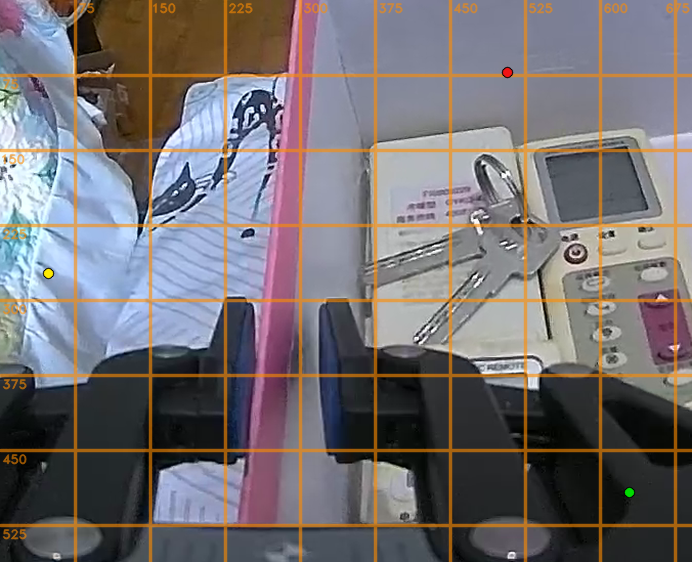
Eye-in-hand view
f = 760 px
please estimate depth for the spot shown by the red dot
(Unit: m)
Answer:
0.256
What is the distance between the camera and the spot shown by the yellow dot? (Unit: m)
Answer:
1.012
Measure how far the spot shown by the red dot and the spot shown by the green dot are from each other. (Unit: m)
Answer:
0.212
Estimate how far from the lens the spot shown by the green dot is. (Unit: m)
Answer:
0.068
